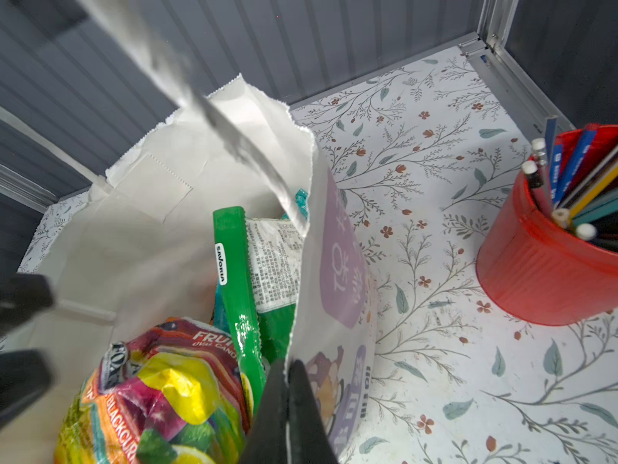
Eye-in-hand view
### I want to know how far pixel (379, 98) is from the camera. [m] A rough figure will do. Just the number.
0.50

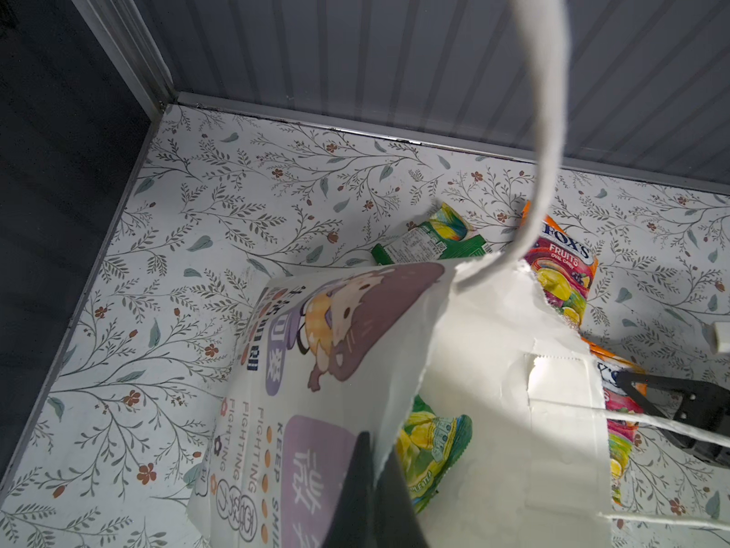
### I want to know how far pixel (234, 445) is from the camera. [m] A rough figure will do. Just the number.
0.19

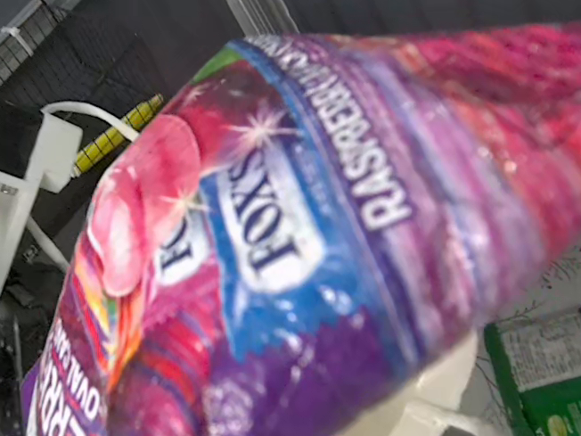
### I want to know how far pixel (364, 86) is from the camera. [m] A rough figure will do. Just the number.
0.09

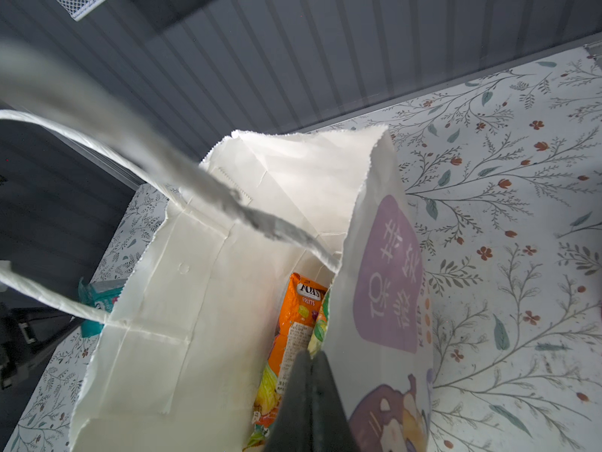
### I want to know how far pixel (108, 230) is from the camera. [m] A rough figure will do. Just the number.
0.79

